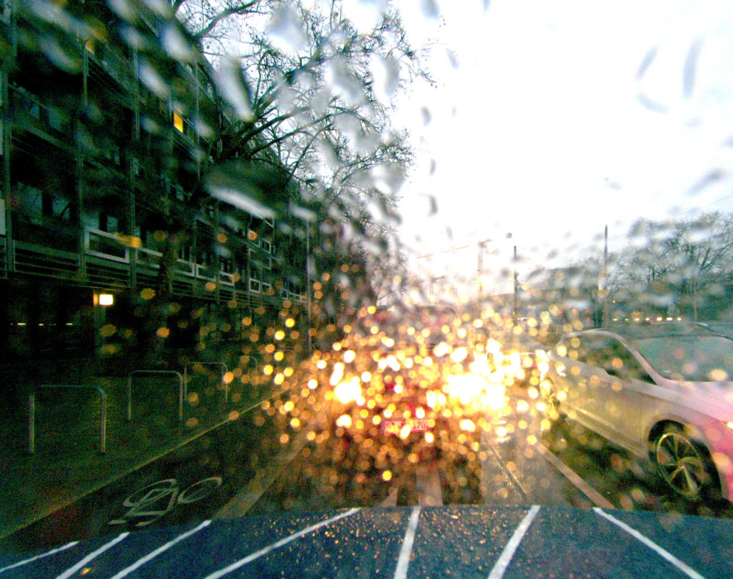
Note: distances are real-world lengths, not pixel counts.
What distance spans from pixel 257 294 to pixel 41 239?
1687 centimetres

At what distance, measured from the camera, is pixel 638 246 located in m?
50.0

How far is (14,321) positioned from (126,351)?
5.07 meters

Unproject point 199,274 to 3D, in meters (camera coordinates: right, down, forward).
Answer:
(-9.89, -0.73, 23.56)

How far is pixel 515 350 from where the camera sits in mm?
9036

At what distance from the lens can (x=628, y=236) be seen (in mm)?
62312

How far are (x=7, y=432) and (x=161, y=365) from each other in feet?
18.8

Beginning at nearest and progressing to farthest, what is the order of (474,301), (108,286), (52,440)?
1. (52,440)
2. (108,286)
3. (474,301)

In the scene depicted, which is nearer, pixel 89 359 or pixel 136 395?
pixel 136 395

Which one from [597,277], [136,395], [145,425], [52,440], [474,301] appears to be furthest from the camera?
[597,277]

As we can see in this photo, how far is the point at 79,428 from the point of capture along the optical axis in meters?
6.47

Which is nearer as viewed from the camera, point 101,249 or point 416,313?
point 416,313

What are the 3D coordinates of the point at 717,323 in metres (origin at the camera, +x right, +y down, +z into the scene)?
(48.42, 4.46, 41.24)

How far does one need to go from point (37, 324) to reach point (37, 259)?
495cm

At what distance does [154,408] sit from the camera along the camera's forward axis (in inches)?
314

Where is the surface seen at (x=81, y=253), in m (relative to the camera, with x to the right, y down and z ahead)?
(-10.80, -1.21, 15.75)

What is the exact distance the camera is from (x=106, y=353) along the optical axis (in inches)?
718

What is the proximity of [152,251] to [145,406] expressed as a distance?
1590 cm

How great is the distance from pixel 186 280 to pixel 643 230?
71.2 m

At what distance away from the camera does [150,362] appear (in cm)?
1289

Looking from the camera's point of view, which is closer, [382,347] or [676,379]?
[676,379]

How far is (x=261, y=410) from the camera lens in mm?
7677

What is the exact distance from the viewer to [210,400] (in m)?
8.66
